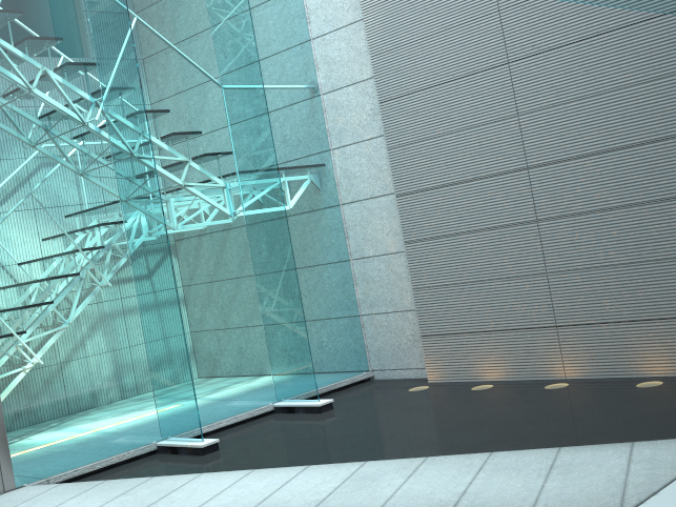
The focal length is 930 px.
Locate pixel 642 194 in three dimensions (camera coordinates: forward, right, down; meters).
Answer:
(5.08, 1.61, -0.32)

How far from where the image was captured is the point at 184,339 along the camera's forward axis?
16.7 feet

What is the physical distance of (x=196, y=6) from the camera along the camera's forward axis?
5934 mm

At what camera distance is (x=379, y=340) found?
665 centimetres

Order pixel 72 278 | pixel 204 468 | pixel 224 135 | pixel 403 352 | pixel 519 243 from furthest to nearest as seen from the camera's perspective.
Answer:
pixel 403 352 > pixel 224 135 > pixel 519 243 > pixel 72 278 > pixel 204 468

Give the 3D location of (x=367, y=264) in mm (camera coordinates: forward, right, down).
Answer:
(6633, 205, 77)

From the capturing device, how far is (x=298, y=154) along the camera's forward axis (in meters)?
6.47

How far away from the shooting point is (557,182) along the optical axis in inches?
212

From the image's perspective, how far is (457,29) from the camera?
5685mm

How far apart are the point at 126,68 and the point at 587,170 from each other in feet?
8.59

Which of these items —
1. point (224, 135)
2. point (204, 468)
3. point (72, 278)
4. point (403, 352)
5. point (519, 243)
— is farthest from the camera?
point (403, 352)

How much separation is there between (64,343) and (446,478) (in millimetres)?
2359

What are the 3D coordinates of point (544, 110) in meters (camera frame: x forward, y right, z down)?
(5.38, 1.16, -0.81)

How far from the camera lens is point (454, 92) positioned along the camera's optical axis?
5.76m

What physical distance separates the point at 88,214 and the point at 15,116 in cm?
67

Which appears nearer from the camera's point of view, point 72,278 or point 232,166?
point 72,278

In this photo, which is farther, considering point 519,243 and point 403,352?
point 403,352

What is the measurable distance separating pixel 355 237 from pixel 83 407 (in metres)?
2.46

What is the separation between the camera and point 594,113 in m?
5.18

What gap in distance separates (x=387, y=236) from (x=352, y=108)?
0.93 metres

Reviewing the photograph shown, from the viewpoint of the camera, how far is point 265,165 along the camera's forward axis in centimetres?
583

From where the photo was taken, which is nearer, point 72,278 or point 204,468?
point 204,468

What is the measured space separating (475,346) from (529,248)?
0.75m
